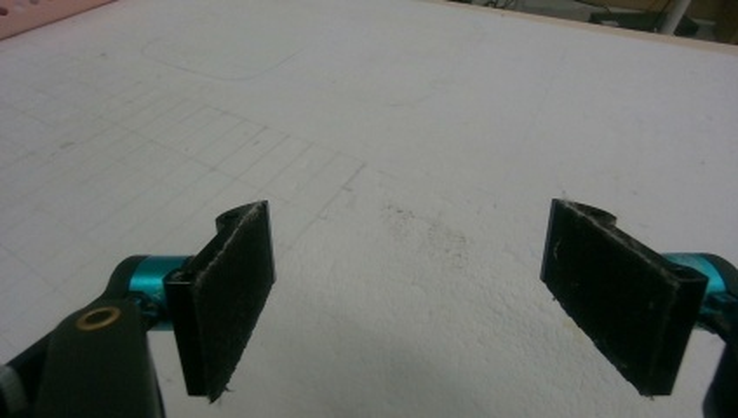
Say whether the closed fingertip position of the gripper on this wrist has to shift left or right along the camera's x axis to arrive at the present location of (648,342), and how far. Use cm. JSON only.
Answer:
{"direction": "right", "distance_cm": 4.1}

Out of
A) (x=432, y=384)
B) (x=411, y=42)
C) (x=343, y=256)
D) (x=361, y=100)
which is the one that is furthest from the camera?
(x=411, y=42)

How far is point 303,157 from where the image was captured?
0.230 meters

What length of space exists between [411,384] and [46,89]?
357 millimetres

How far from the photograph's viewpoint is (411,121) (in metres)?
0.252

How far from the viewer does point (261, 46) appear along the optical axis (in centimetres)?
34.1

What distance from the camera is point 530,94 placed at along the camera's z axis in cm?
27.0

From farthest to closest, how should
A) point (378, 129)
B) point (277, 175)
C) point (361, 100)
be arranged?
point (361, 100)
point (378, 129)
point (277, 175)

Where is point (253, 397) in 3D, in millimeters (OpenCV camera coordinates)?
(-42, 69, 136)

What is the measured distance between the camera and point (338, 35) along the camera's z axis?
0.351 meters

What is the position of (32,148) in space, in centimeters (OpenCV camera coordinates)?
(-22.1, -3.9, 24.7)

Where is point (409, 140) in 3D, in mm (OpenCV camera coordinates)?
(26, -43, 238)

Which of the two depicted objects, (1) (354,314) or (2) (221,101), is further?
(2) (221,101)

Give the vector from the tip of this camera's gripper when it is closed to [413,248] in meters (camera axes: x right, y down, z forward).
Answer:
(0.012, 0.012, 0.068)

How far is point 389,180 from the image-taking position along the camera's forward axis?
21.4 centimetres

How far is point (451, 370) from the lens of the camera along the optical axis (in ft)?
0.461

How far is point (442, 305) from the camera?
15.9cm

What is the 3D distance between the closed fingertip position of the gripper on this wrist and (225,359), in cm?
5.8

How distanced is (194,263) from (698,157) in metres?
0.272

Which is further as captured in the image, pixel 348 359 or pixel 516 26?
pixel 516 26

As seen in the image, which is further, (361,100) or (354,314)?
(361,100)

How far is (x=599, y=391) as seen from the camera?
13.4cm

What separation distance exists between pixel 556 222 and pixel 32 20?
529 mm

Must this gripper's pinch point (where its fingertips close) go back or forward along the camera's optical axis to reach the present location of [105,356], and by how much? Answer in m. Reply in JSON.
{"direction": "back", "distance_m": 0.062}

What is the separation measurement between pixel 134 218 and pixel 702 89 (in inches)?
14.98

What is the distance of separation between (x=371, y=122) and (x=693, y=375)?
0.202 metres

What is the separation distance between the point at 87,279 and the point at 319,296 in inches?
4.31
